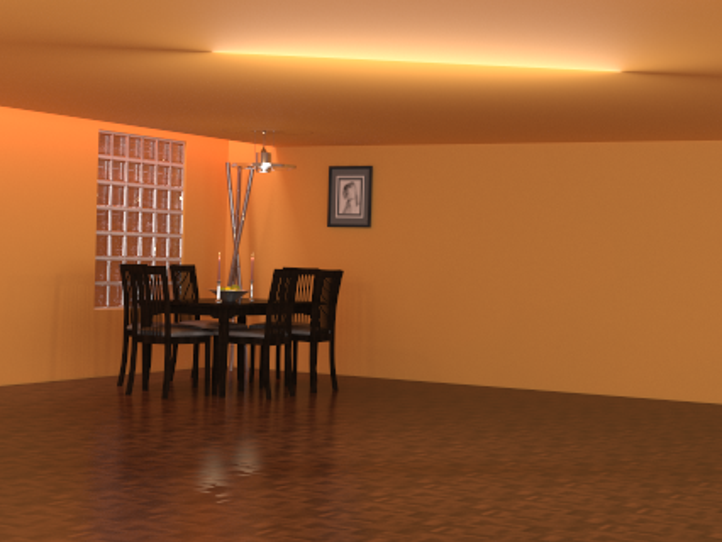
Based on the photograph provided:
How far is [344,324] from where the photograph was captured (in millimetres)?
11258

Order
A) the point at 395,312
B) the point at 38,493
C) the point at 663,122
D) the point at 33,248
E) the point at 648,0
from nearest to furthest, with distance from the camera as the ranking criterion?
the point at 648,0
the point at 38,493
the point at 663,122
the point at 33,248
the point at 395,312

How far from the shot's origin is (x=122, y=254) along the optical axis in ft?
34.7

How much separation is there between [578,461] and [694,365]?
347 centimetres

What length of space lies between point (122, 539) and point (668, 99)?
13.5 feet

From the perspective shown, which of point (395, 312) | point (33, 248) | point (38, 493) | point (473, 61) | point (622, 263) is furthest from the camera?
point (395, 312)

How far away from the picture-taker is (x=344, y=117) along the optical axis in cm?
898

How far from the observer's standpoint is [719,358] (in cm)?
1000

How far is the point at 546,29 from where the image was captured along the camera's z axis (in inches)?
213

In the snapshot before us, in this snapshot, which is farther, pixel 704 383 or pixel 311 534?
pixel 704 383

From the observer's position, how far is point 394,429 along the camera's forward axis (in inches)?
308

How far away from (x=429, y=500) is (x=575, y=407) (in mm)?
3976

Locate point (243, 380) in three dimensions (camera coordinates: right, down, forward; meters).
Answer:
(-0.76, 0.70, 9.65)

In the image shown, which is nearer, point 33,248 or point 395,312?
point 33,248

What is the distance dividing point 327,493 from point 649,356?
5028 millimetres

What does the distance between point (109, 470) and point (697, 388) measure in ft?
17.0

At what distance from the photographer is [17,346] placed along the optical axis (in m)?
9.55

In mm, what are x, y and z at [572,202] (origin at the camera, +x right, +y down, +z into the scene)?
(1436, -469, 10461)

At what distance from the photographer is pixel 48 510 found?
5.01 meters

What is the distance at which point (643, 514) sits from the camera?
5462 mm

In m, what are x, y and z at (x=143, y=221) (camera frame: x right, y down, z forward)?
(-1.57, -0.36, 10.78)

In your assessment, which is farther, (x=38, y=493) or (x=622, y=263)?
(x=622, y=263)

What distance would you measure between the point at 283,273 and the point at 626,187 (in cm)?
255
